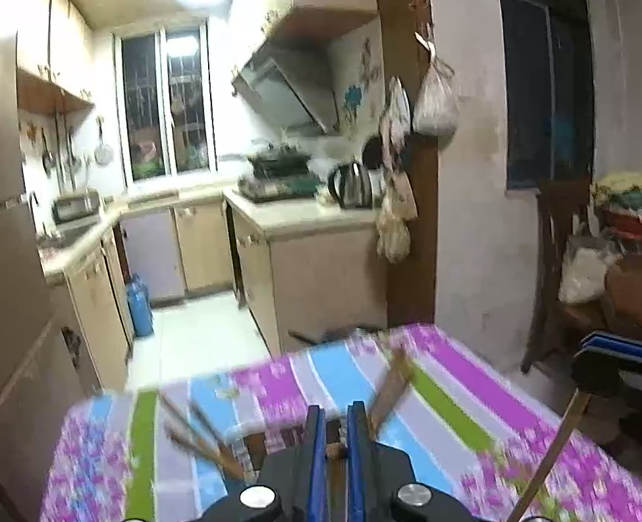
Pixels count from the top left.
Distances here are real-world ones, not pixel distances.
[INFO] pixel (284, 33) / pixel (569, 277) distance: 177 cm
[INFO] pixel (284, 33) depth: 176 cm
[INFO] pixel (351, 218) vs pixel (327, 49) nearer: Pixel (351, 218)
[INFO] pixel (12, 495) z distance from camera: 52 cm
